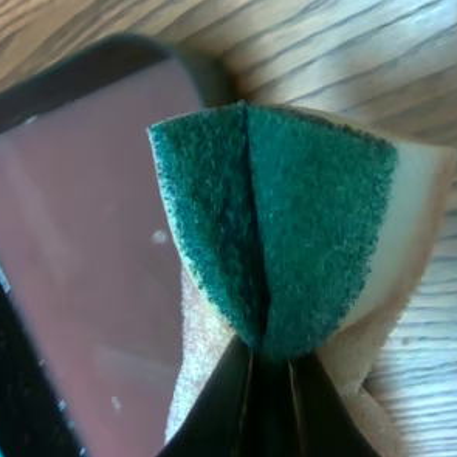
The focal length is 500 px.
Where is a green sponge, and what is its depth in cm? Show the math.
Position in the image: (274, 177)
Edge pixels: (230, 322), (283, 108)
Size in the image = √((283 − 230)² + (322 − 108)²) = 220 px
True size ≈ 3.7 cm
Distance from the camera = focal length × true size ÷ size in the image = 500 × 3.7 ÷ 220 = 8.4 cm
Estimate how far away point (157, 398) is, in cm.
25.8
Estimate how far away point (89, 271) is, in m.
0.25
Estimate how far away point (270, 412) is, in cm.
7.6
